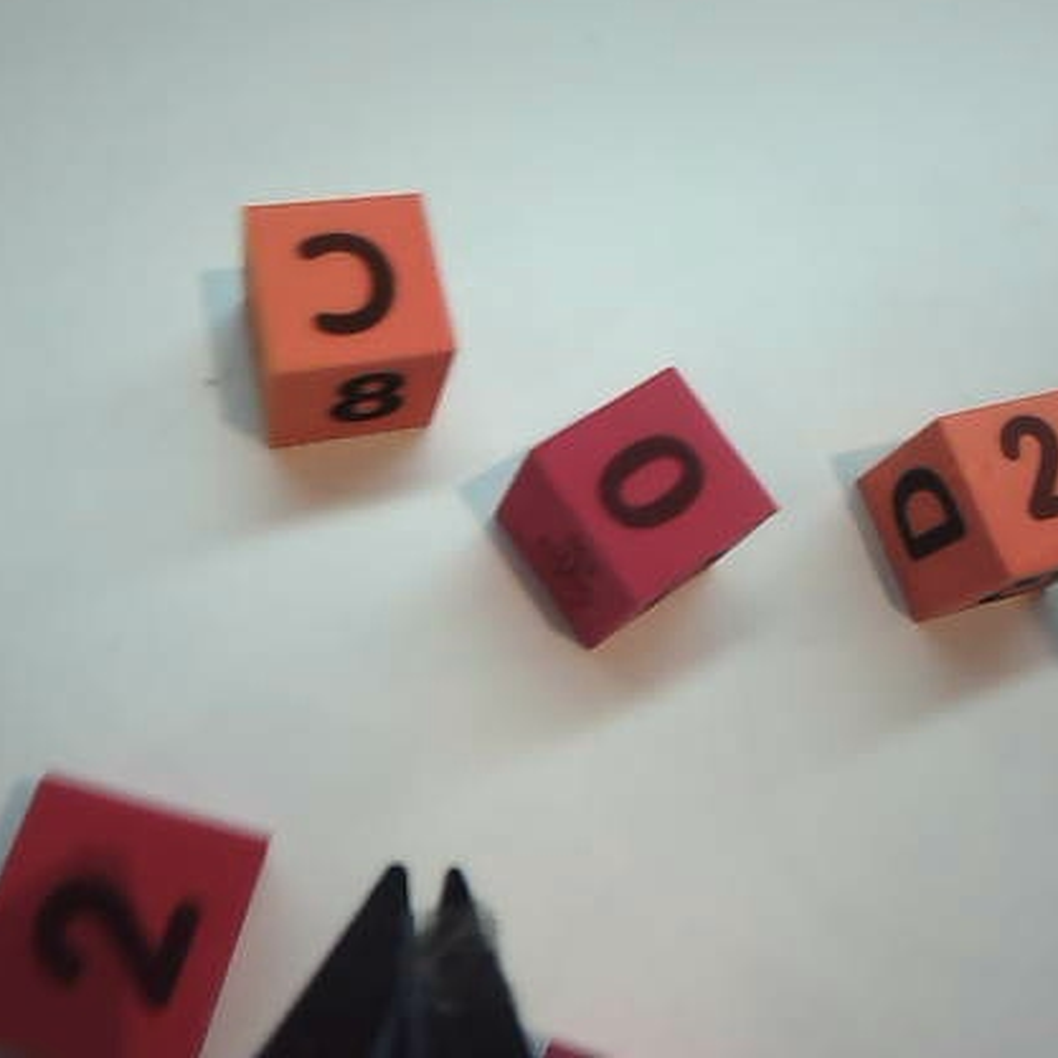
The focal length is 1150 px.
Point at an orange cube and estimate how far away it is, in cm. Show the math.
Pixel: (346, 298)
Endpoints: (334, 202), (366, 433)
Span in the image = √((366 − 334)² + (433 − 202)²) = 233 px
Real span ≈ 6.7 cm
Depth = focal length × real span ÷ span in the image = 1150 × 6.7 ÷ 233 = 33.1 cm
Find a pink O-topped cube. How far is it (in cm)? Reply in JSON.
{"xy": [627, 501], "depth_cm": 30.3}
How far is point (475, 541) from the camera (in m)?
0.34
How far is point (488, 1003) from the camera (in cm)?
7.9
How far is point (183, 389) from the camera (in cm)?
34.2
